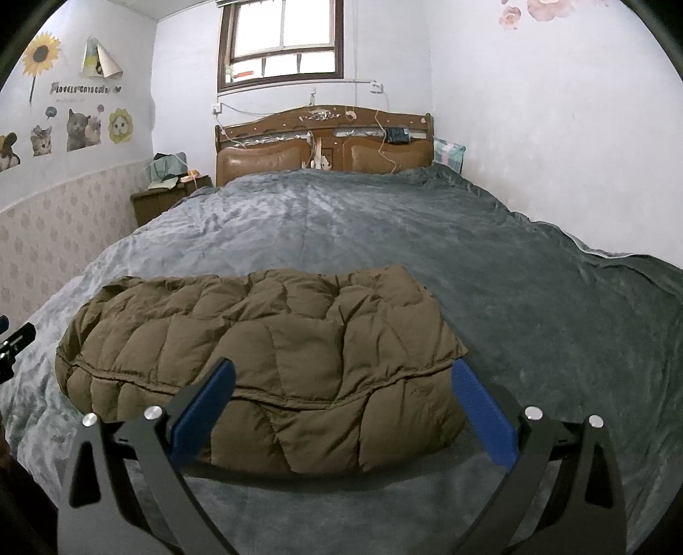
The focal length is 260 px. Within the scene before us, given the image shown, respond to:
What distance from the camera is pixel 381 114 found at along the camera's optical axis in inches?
71.26

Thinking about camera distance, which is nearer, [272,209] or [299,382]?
[299,382]

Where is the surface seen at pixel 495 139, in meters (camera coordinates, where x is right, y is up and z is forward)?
(0.822, 0.763, 1.101)

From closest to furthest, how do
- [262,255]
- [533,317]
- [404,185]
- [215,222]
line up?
[533,317] < [262,255] < [215,222] < [404,185]

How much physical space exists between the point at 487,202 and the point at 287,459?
1373 mm

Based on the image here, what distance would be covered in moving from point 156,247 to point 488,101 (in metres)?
1.733

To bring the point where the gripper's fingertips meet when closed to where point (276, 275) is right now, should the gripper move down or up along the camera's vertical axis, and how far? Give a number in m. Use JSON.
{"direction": "up", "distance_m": 0.043}

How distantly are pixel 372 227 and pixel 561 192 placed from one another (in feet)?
2.589

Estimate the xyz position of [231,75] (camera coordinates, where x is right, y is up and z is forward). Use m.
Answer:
(-0.975, 1.778, 1.599)

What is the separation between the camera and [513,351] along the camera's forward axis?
0.328 meters

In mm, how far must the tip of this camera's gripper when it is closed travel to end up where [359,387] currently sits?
89

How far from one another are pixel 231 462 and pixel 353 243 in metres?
0.635

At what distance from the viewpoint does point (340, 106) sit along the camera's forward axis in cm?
177.8

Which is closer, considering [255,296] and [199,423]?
[199,423]

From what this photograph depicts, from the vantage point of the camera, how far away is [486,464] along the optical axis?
7.39 inches

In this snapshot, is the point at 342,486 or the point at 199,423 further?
the point at 342,486

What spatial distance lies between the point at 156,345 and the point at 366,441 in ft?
0.711

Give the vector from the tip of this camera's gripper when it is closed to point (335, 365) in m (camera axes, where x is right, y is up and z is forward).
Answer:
(-0.009, -0.037, 0.089)

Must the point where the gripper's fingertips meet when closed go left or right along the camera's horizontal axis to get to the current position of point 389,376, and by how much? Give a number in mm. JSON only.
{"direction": "right", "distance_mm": 35}

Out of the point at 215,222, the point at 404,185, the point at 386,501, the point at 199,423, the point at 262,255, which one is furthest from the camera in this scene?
the point at 404,185

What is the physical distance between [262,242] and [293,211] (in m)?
0.356

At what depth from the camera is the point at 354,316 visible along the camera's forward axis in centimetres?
26.1

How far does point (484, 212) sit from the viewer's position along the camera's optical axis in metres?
1.002

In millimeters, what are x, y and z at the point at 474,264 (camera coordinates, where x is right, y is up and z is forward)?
(317, 40, 586)

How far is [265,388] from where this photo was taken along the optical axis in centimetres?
19.3

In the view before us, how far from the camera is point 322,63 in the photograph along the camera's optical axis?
166.6cm

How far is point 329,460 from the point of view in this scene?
0.164m
